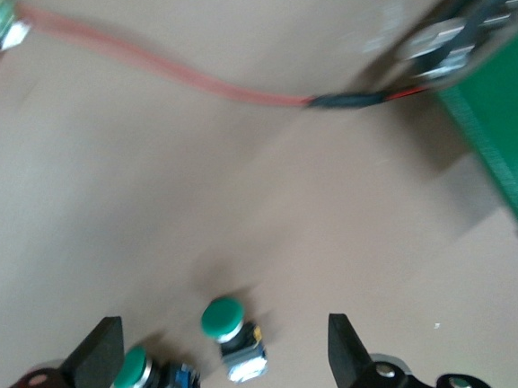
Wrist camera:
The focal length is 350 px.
The green-capped button at pixel (x=223, y=315) is approximately 1.5in in width.
Measured from the camera, the green-capped button at pixel (x=223, y=315) is 11.8in away.
